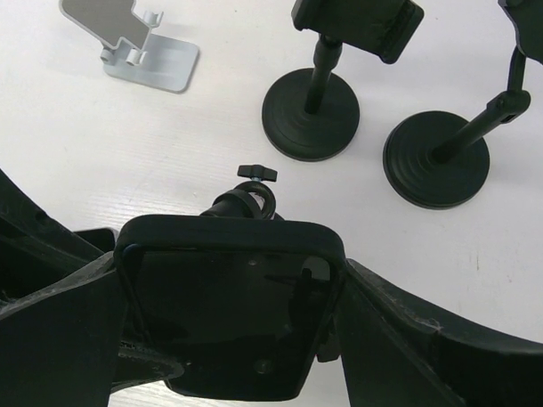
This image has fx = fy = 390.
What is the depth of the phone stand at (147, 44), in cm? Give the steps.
Real size ≈ 14.2 cm
Endpoints: (78, 25), (196, 59)
Apparent size = sqrt((196 - 78)^2 + (59 - 25)^2) = 123 px
Depth = focal length * real size / apparent size = 390 * 14.2 / 123 = 45.0 cm
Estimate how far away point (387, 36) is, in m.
0.246
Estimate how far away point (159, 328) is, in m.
0.145
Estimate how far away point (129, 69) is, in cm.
47.3
